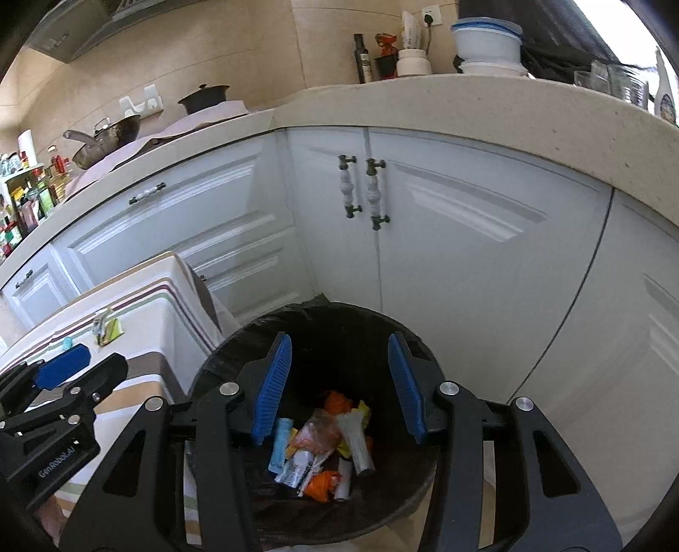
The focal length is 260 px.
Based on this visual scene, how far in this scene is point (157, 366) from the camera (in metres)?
0.18

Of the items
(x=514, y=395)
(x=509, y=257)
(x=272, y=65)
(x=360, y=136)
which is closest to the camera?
(x=509, y=257)

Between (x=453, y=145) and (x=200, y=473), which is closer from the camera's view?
(x=200, y=473)

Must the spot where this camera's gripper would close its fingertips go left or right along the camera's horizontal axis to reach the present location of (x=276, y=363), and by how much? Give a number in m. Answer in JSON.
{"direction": "left", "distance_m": 0.026}

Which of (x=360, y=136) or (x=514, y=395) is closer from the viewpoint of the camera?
(x=514, y=395)

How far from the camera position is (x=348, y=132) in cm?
40.0

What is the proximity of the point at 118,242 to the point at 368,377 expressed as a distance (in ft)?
2.44

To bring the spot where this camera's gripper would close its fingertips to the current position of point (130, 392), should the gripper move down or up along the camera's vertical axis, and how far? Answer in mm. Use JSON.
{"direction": "down", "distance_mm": 70}

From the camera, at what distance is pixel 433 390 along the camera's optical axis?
0.08 meters

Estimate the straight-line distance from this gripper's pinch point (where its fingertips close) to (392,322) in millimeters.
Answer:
170

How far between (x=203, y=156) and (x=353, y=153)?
1.417ft

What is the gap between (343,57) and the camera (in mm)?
643

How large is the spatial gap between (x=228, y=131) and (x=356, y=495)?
2.623 feet

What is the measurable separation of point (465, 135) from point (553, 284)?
0.16 meters

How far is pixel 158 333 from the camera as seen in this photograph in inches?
8.67

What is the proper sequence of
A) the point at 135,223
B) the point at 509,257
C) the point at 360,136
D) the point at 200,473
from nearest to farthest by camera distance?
the point at 200,473 → the point at 509,257 → the point at 360,136 → the point at 135,223

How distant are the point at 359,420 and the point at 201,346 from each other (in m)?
0.24

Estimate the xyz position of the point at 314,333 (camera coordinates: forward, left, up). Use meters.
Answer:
(0.337, 0.035, -0.079)

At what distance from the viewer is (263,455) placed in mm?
292

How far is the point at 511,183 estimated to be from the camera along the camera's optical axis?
19.7 centimetres

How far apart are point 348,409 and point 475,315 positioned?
0.23 metres

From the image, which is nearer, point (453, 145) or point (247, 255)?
point (453, 145)

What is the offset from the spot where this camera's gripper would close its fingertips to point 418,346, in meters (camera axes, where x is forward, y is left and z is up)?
(0.129, -0.080, -0.039)

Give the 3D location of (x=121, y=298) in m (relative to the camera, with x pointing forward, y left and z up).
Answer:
(0.287, 0.328, -0.037)

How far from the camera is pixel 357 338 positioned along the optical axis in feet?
1.06

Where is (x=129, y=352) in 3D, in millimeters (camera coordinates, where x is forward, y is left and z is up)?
(199, 222, -83)

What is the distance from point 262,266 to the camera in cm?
84.1
